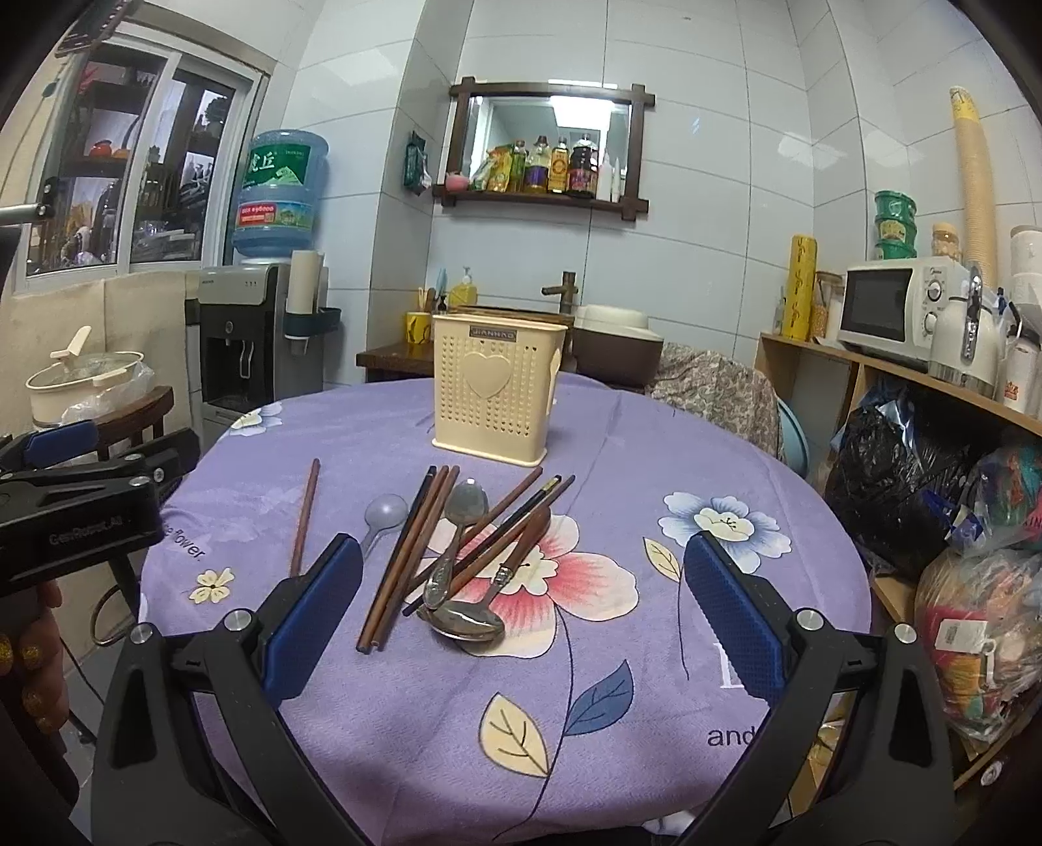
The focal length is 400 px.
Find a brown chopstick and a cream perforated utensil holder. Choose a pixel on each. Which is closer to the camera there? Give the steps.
Brown chopstick: pixel (312, 477), depth ≈ 35.2 cm
Cream perforated utensil holder: pixel (497, 368), depth ≈ 42.1 cm
Compare the depths: 35.2 < 42.1
Answer: brown chopstick
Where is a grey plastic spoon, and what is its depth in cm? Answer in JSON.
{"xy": [389, 509], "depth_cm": 30.7}
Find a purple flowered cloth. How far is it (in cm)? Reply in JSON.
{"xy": [609, 709], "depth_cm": 16.1}
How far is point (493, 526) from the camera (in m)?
0.32
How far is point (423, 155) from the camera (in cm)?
106.9
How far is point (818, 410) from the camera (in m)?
1.08
